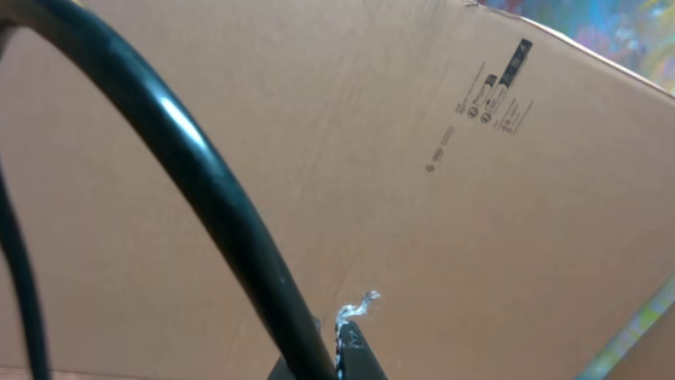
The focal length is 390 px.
From the camera, how far is pixel x=623, y=234? A rough figure will do.
759 millimeters

What's the distance to pixel x=394, y=133 from the camera position? A rough figure will do.
578 millimeters

Estimate depth: pixel x=174, y=310. A rough figure will do.
632 millimeters

distance from camera to pixel x=237, y=167? A rough figure will do.
552 millimeters

